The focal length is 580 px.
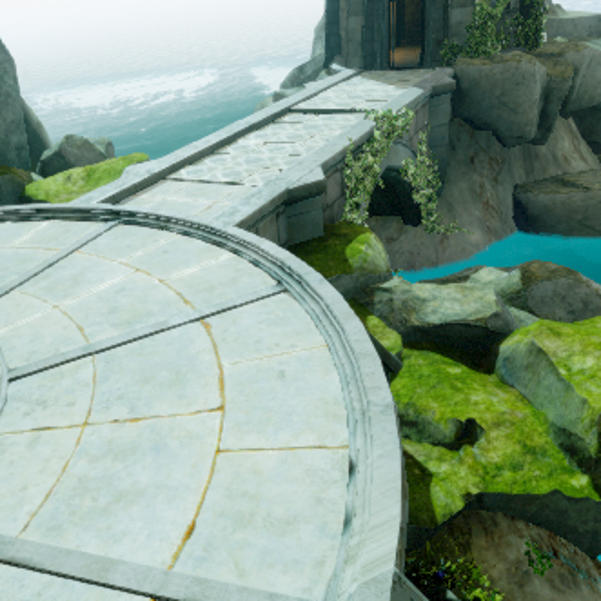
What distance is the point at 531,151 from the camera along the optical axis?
22.1 m

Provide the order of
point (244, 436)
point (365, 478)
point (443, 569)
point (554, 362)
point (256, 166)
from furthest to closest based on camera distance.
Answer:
point (256, 166) > point (554, 362) > point (443, 569) > point (244, 436) > point (365, 478)

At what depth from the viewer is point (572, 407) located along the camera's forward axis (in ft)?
29.0

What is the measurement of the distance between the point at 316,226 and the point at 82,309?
558 centimetres

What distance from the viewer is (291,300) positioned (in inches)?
309

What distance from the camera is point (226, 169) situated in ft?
44.9

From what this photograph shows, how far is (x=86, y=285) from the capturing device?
8.83m

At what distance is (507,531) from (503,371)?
3116 mm

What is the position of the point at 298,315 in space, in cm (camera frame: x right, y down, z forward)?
(-2, 23, 747)

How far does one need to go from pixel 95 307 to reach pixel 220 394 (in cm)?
303

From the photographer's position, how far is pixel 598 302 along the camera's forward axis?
44.5 ft

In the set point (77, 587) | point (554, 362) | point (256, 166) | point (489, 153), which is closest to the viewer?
point (77, 587)

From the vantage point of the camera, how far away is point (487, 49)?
837 inches

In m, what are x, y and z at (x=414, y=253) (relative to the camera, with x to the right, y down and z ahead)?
(3.77, -1.41, 19.77)

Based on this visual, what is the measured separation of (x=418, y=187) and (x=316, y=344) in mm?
13031

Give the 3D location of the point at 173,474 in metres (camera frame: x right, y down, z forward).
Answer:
(-1.16, 1.60, 5.08)

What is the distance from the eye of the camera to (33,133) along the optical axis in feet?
64.7

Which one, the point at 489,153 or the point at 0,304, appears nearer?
the point at 0,304

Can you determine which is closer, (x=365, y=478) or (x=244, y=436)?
(x=365, y=478)

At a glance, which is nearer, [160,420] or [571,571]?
[160,420]

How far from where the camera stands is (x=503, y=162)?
71.0ft

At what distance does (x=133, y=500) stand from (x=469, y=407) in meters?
6.25

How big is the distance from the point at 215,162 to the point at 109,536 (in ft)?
36.7
